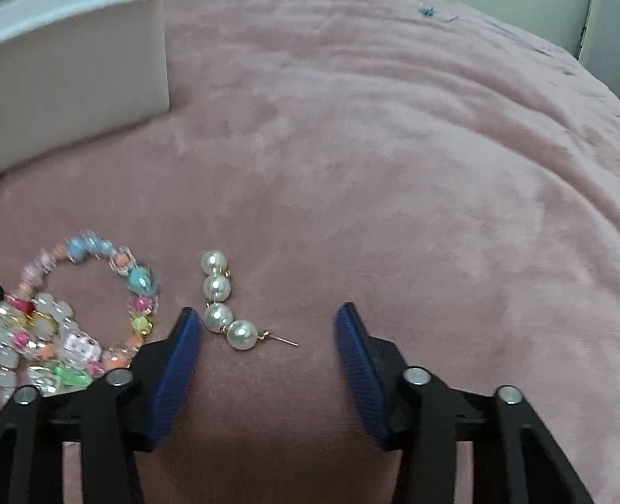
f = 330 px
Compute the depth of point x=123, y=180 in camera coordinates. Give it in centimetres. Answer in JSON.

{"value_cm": 15.9}

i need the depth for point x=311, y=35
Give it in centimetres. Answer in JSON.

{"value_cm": 27.9}

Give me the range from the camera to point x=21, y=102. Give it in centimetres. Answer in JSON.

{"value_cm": 12.7}

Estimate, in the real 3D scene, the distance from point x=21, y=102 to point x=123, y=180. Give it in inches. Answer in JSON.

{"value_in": 3.6}

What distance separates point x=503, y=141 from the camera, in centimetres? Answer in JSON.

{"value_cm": 20.6}

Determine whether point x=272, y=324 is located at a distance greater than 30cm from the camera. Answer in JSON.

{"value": false}

